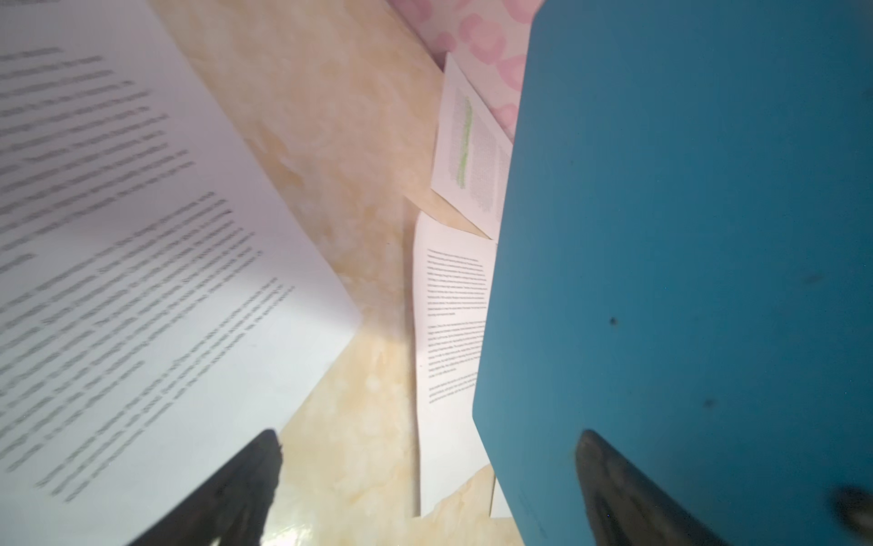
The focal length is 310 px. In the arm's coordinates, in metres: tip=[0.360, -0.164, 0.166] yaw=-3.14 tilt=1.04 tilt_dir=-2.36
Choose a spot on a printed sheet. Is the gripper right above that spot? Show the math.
Printed sheet: at (141, 283)
Going straight down, the gripper lands at: (226, 391)
Error right in the image ≈ -0.047 m
Error up in the image ≈ 0.058 m
Image right, in the arm's axes = (cos(yaw), sin(yaw)) = (cos(-3.14), sin(-3.14)) = (-1.000, -0.002)
Image up, in the arm's axes = (-sin(yaw), cos(yaw)) = (0.002, -1.000)
Move = error right × image right + error up × image up = -0.047 × (-1.000, -0.002) + 0.058 × (0.002, -1.000) = (0.047, -0.058) m
Target = tip + move = (0.360, -0.164) + (0.047, -0.058) = (0.407, -0.222) m
Distance to move = √(0.047² + (-0.058)²) = 0.075 m
Lined up (within 0.02 m)? 0.075 ≥ 0.02, so no
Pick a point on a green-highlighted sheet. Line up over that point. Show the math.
Green-highlighted sheet: at (472, 147)
Going straight down, the gripper lands at: (226, 391)
Error right in the image ≈ 0.297 m
Error up in the image ≈ 0.294 m
Image right, in the arm's axes = (cos(yaw), sin(yaw)) = (cos(-3.14), sin(-3.14)) = (-1.000, -0.002)
Image up, in the arm's axes = (-sin(yaw), cos(yaw)) = (0.002, -1.000)
Move = error right × image right + error up × image up = 0.297 × (-1.000, -0.002) + 0.294 × (0.002, -1.000) = (-0.296, -0.295) m
Target = tip + move = (0.360, -0.164) + (-0.296, -0.295) = (0.064, -0.459) m
Distance to move = √((-0.296)² + (-0.295)²) = 0.418 m
Already lined up (within 0.02 m)? 0.418 ≥ 0.02, so no
